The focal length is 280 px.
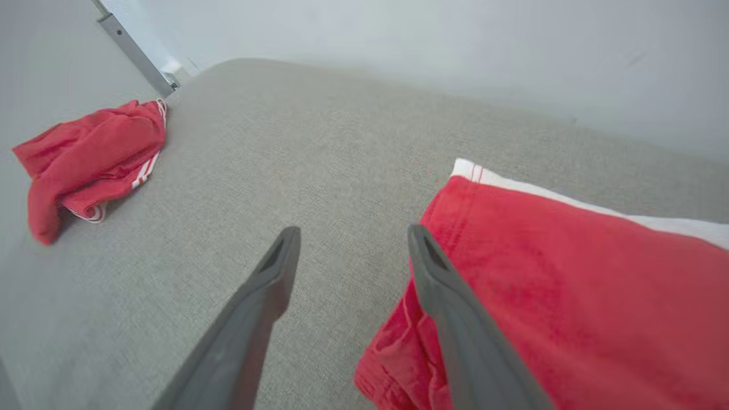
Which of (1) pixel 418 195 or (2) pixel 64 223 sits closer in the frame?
(1) pixel 418 195

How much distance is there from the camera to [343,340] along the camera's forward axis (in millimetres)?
181

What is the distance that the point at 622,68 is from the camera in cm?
29.9

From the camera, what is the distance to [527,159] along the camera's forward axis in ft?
0.771

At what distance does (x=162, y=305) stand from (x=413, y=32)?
0.458m

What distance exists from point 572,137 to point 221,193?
1.121 feet

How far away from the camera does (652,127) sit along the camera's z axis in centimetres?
32.3

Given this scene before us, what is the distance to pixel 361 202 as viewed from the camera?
24.0 centimetres

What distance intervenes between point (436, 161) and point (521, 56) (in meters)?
0.230

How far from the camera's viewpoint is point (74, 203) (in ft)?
0.901

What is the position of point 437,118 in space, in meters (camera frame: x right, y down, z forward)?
(0.075, -0.112, 0.289)

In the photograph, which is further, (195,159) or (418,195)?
(195,159)

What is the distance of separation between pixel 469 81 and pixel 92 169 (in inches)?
19.12

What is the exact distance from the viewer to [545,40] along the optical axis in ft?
1.054

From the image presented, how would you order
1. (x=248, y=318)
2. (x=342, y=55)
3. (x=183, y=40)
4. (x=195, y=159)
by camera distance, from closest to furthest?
(x=248, y=318) → (x=195, y=159) → (x=342, y=55) → (x=183, y=40)

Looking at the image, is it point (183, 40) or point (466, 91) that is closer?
point (466, 91)

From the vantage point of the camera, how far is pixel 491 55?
0.368 metres

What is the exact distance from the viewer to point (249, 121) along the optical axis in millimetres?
360

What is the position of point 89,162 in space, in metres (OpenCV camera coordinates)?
(-0.283, -0.065, 0.271)

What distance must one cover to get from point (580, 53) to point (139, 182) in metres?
0.538

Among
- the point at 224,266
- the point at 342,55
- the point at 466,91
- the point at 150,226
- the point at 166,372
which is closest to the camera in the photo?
the point at 166,372

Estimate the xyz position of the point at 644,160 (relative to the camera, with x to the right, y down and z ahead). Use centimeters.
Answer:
(22.6, -5.3, 21.6)

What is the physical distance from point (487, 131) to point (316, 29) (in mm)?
397
